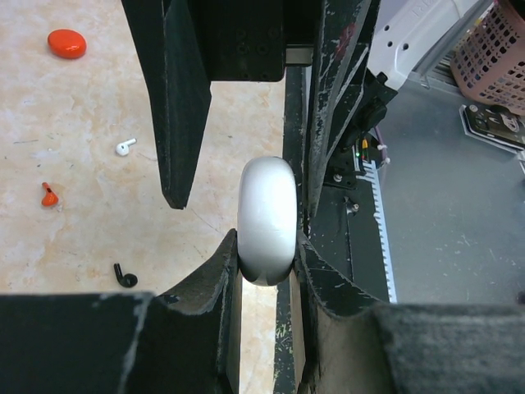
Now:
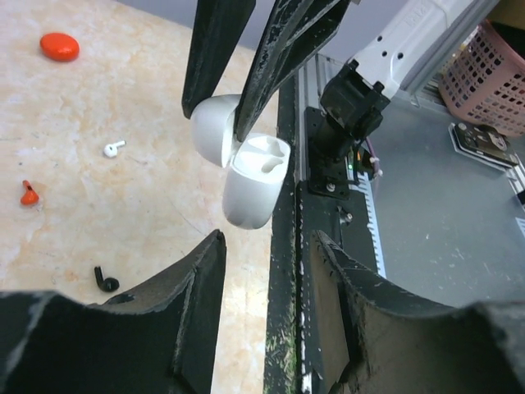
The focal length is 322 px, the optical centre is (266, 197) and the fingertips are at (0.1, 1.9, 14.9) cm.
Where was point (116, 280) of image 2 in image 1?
[134, 276]
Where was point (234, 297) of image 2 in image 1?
[245, 289]
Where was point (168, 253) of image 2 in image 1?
[182, 248]
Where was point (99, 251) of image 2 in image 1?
[117, 248]
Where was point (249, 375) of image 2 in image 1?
[260, 361]
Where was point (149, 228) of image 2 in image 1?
[163, 224]
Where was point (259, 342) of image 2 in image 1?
[269, 330]
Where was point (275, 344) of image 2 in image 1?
[284, 331]
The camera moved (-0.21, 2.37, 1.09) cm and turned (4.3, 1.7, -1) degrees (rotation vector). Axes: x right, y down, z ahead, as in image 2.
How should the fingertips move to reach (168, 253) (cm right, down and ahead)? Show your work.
Same point in image 1: (182, 248)
Lens distortion: small
With the camera's turn undone = (182, 248) rotated by (-4.3, -1.7, 1) degrees = (169, 272)
Parallax in y = 272 - 253 = 19 px
Pixels from centre = 272 - 197 = 75 px
Depth = (focal length × move down - pixels from centre × move ahead) / parallax = (322 × 2.37 - 75 × 1.09) / 19 = (763.14 - 81.75) / 19 = 681.39 / 19 = 35.9 cm
Right of the camera = (x - centre x) × depth / focal length = (168 - 266) × 35.9 / 322 = -10.9 cm
Down from the camera = (y - centre y) × depth / focal length = (253 - 197) × 35.9 / 322 = 6.2 cm
Offset = (right, down, depth) - fingertips = (-10.9, 6.2, 35.9) - (0.1, 1.9, 14.9) = (-11.0, 4.3, 21.0) cm
Would closing now pinch that exact spot? no
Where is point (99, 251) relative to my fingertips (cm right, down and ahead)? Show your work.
Same point in image 1: (117, 248)
Lens distortion: small
With the camera's turn undone = (117, 248) rotated by (-4.3, -1.7, 1) degrees = (102, 271)
Parallax in y = 271 - 251 = 20 px
Pixels from centre = 271 - 197 = 74 px
Depth = (focal length × move down - pixels from centre × move ahead) / parallax = (322 × 2.37 - 74 × 1.09) / 20 = (763.14 - 80.66) / 20 = 682.48 / 20 = 34.1 cm
Right of the camera ≈ -17.9 cm
Down from the camera ≈ 5.8 cm
Offset = (right, down, depth) - fingertips = (-17.9, 5.8, 34.1) - (0.1, 1.9, 14.9) = (-18.0, 3.9, 19.2) cm
Would closing now pinch that exact spot? no
